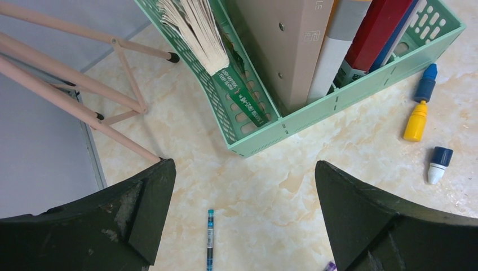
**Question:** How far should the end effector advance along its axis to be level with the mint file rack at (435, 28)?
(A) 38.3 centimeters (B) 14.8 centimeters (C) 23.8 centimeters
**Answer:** (C) 23.8 centimeters

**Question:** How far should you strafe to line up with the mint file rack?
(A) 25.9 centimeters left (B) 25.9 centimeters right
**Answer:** (B) 25.9 centimeters right

